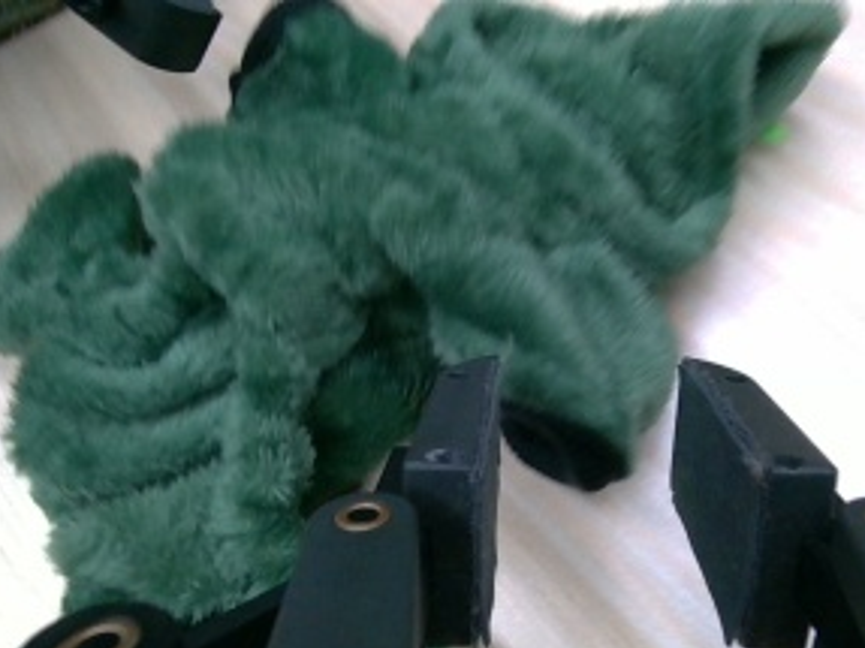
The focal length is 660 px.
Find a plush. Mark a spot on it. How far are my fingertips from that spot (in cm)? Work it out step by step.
Where the fingertips would meet: pixel (575, 399), depth: about 11.2 cm
Plush: pixel (438, 206), depth: about 14.4 cm
Ahead = object depth - fingertip depth = 14.4 - 11.2 = 3.2 cm
Right of the fingertips: about -2.7 cm
Down from the fingertips: about -4.1 cm
Straight-line distance = sqrt(ahead^2 + right^2 + down^2) = sqrt(3.2^2 + (-2.7)^2 + (-4.1)^2) = 5.9 cm
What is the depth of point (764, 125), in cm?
20.1
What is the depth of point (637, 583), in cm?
15.4
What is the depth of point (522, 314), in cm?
14.0
